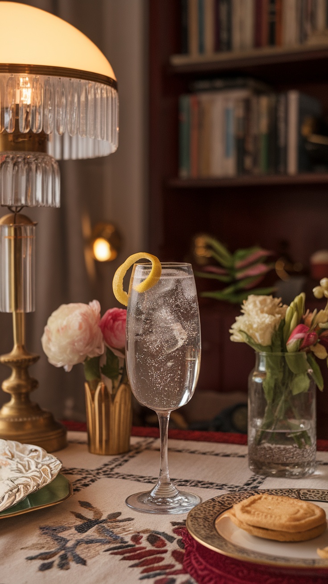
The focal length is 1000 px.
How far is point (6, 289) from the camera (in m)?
1.087
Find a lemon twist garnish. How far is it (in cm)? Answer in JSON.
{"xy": [142, 284], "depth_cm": 87.1}
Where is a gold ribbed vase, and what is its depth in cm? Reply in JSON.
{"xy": [108, 419], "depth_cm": 105.6}
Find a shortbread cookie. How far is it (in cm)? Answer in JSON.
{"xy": [279, 513], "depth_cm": 77.8}
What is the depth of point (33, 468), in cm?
91.4
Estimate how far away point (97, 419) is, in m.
1.059
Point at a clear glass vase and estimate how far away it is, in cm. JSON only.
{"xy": [282, 416], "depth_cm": 97.7}
